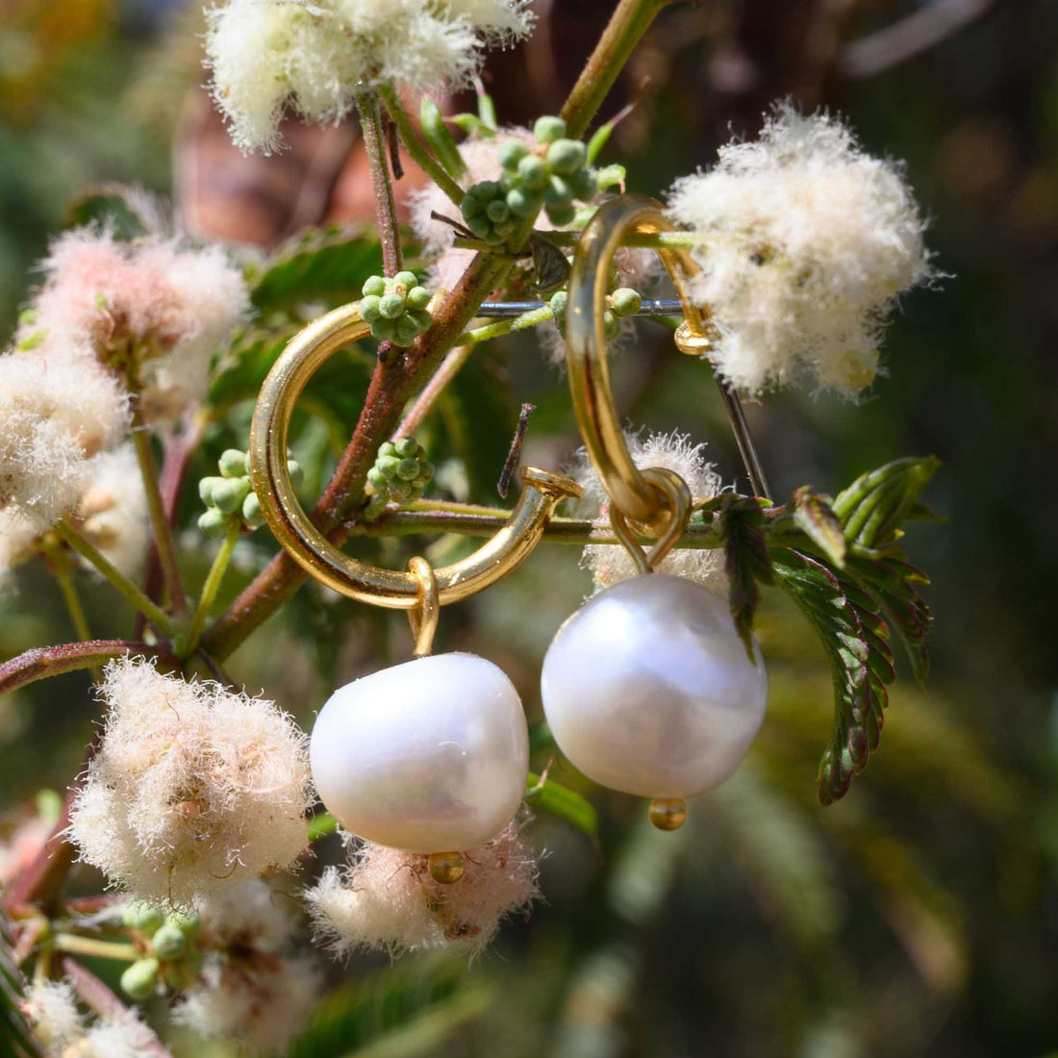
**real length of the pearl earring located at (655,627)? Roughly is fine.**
Looks like 3 centimeters.

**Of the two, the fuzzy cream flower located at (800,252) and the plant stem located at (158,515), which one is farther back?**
The plant stem is more distant.

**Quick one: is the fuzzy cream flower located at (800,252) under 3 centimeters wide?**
Yes

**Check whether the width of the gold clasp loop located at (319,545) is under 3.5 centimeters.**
Yes

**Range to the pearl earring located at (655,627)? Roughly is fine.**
Around 8 centimeters.

